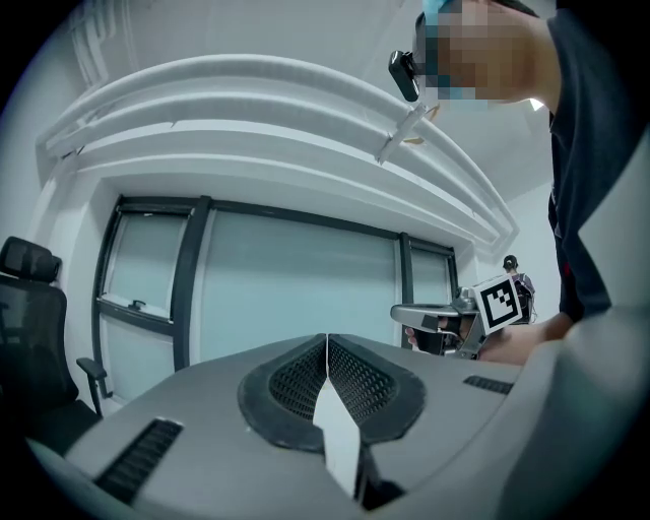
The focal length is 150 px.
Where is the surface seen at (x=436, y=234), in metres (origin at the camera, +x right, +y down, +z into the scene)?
(1.100, -0.246, 1.326)

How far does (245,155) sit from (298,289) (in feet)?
3.139

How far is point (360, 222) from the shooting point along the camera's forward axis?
4.129 feet

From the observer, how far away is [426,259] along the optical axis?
1.525 metres

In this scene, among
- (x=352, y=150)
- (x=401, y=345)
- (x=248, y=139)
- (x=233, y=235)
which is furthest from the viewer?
(x=401, y=345)

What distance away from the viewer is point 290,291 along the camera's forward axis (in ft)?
3.392

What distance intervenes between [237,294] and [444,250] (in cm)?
211.6

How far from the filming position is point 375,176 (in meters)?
0.992

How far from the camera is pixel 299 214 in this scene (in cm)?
112.1

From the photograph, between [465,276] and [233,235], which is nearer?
[233,235]

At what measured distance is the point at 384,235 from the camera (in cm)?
135.4

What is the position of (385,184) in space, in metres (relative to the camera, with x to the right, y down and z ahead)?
(0.450, -0.562, 1.048)

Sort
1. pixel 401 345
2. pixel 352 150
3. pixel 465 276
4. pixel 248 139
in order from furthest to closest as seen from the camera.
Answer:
pixel 465 276 → pixel 401 345 → pixel 352 150 → pixel 248 139

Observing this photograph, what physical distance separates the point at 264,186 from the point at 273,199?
14.4cm

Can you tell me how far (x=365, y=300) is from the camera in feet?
3.905

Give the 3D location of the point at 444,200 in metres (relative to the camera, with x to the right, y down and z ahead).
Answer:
(1.093, -0.537, 1.158)

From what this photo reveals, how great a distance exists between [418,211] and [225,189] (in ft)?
4.845

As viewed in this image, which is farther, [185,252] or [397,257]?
[397,257]

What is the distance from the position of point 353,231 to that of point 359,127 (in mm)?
773

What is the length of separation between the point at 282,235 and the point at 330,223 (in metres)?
0.383

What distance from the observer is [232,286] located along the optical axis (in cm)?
92.2

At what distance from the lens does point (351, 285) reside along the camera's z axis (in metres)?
1.182
